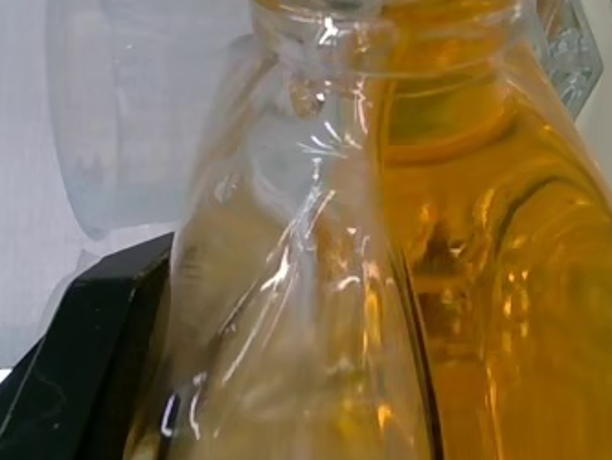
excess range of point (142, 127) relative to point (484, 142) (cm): 32.1
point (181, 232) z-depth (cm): 8.2
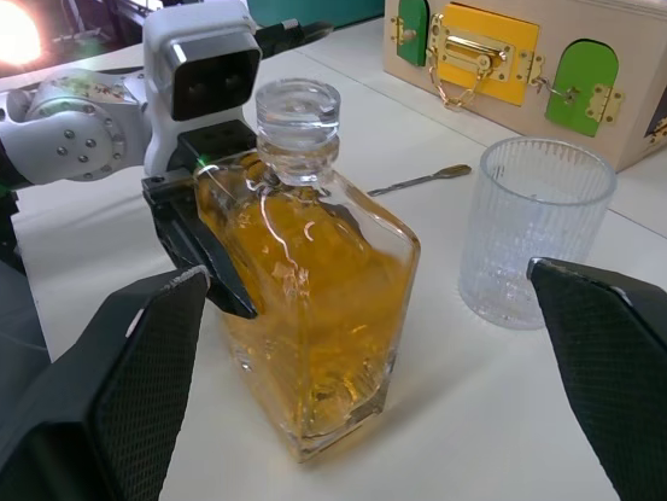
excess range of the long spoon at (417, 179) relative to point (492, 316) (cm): 11.2
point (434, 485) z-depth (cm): 22.0
